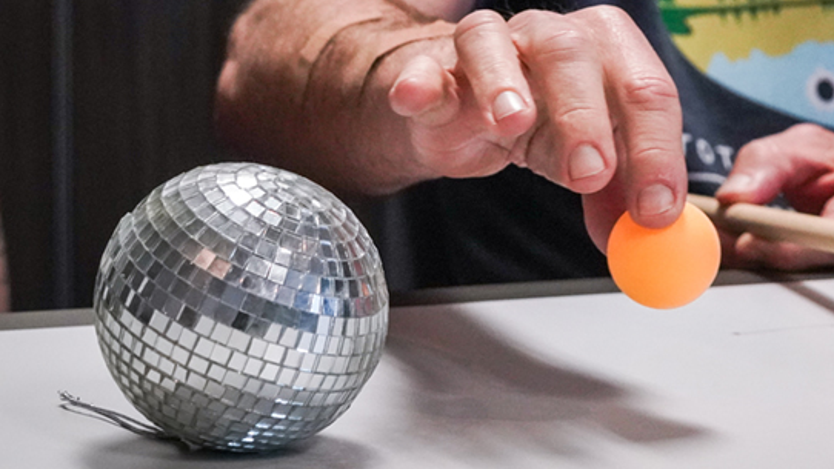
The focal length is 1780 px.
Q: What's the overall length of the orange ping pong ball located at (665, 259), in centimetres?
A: about 4.1cm
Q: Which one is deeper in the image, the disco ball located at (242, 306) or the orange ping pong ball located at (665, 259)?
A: the orange ping pong ball
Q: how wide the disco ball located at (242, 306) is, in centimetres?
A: about 8.9cm
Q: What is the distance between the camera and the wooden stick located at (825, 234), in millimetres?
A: about 714mm
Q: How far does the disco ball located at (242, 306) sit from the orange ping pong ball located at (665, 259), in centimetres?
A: about 16.8cm
